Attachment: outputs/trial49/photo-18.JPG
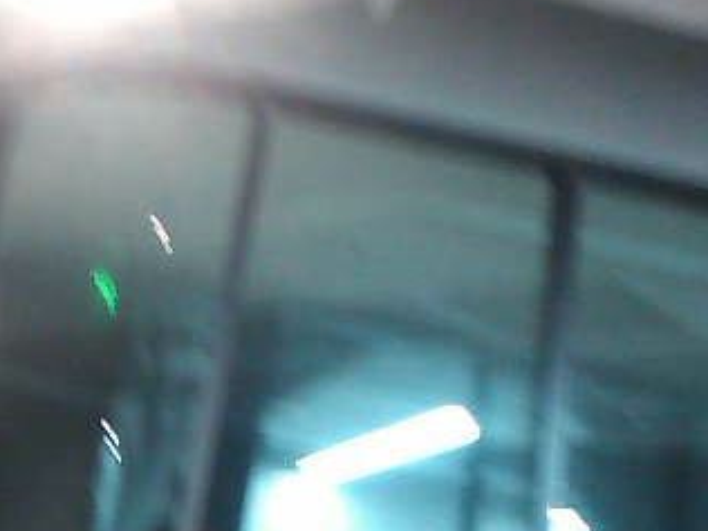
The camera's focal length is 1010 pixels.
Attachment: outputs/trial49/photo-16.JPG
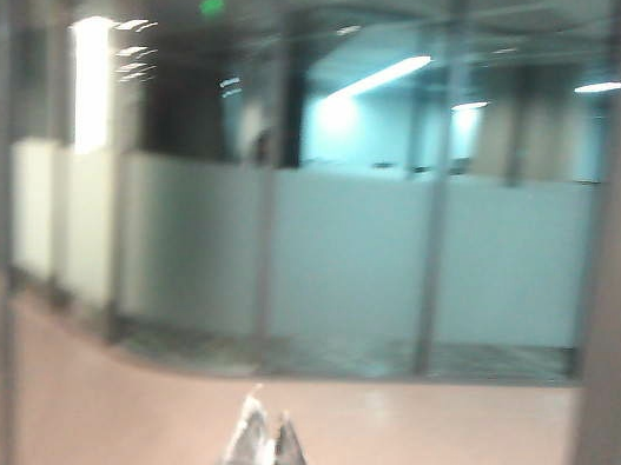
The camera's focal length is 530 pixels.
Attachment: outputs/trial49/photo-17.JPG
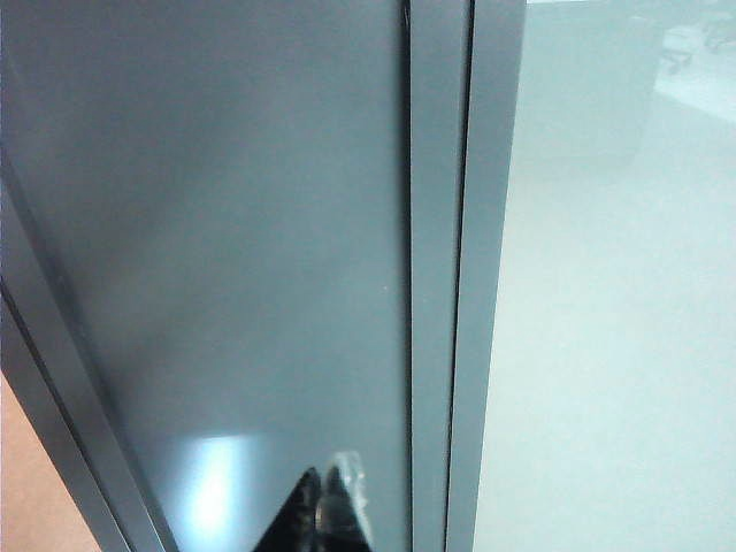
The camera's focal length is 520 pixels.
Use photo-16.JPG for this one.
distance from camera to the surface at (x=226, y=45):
2.75 metres
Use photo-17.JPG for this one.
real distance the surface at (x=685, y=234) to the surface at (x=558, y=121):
0.12 metres
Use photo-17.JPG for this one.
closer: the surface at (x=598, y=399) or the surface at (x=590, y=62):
The surface at (x=590, y=62)
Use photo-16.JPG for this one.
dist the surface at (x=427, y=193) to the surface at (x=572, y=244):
0.89 metres
